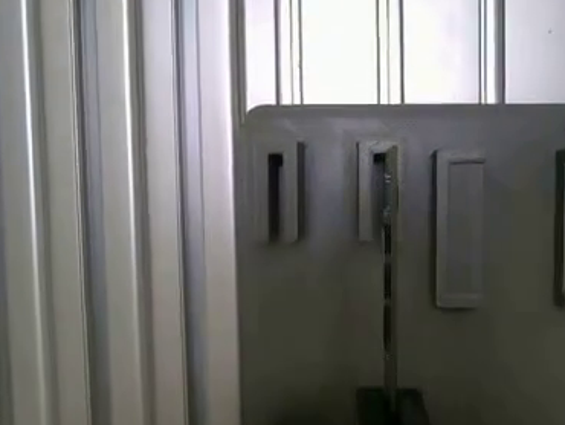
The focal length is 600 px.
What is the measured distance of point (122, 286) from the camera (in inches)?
9.65

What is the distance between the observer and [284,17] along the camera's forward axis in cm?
23.7

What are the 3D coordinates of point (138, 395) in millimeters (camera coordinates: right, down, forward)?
(-57, 73, 246)

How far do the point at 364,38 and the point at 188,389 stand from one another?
155 mm

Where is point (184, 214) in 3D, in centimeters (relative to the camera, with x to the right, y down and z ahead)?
(-3.8, 0.1, 24.3)

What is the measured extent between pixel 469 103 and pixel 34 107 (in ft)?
0.559

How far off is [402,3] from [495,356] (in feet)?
0.463

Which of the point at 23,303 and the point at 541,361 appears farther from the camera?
the point at 23,303

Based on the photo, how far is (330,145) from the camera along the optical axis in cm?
22.7

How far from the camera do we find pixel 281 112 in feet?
0.755

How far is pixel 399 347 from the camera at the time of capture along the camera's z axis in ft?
0.746

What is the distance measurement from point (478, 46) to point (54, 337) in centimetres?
20.3

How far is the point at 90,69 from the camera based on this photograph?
246mm

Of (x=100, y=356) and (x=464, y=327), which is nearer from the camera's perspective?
(x=464, y=327)

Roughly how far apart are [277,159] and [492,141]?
81 millimetres

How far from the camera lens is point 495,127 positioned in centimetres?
22.0

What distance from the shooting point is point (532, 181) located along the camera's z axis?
0.218 meters

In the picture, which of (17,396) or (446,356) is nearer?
(446,356)

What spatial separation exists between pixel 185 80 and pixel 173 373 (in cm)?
11.6

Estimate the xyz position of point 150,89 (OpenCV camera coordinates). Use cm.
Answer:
(-5.1, -4.8, 24.2)

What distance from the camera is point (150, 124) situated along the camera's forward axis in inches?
9.53
